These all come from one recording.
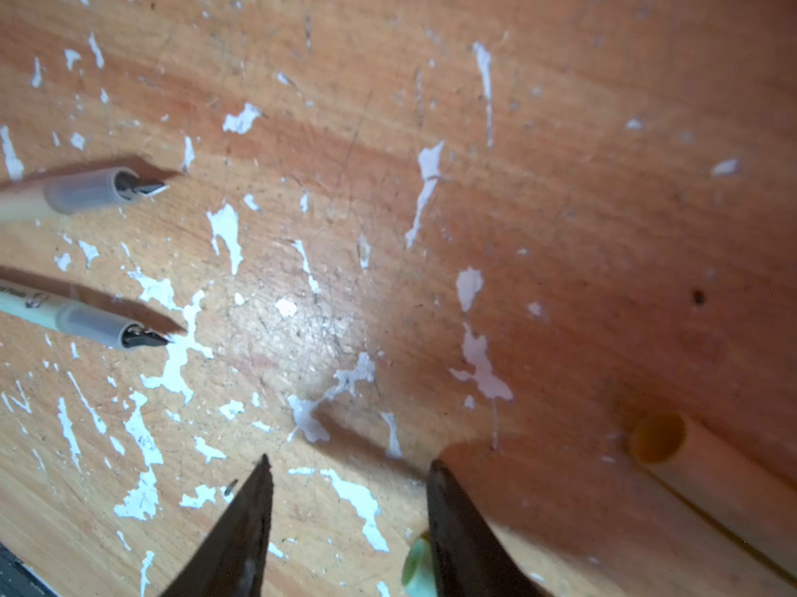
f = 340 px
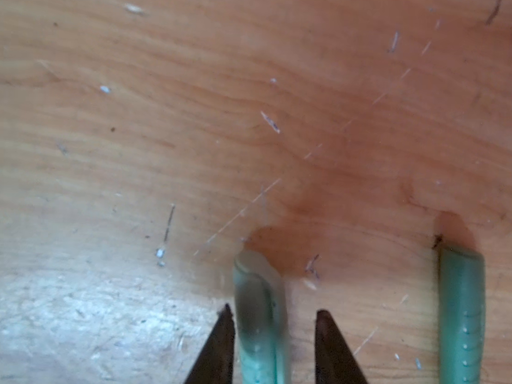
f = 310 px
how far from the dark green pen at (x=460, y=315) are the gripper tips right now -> About 6.8 cm from the dark green pen at (x=460, y=315).
